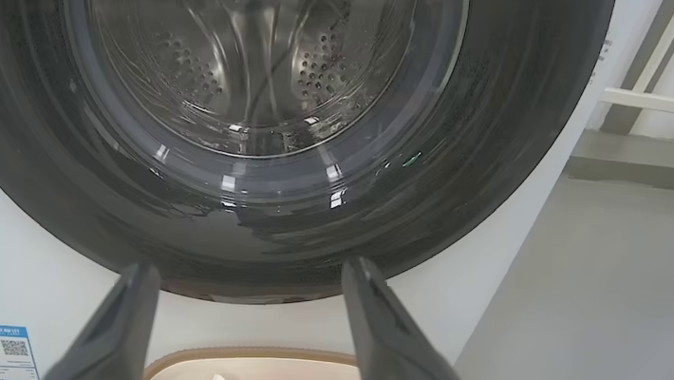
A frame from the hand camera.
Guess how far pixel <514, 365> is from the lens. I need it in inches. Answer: Close to 31.2 in.
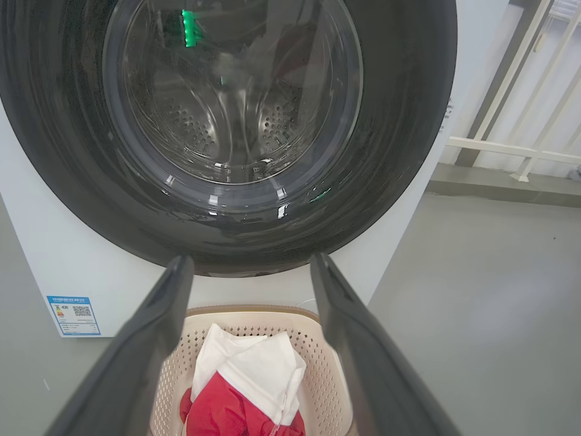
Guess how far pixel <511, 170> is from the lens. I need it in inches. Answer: Close to 58.7 in.
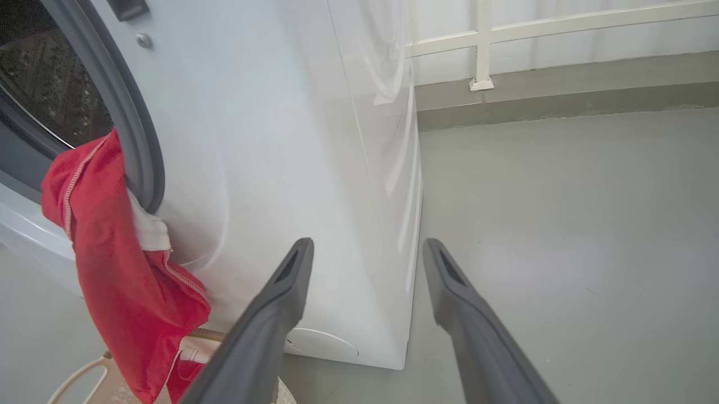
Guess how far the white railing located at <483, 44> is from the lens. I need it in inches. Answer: Close to 33.9 in.
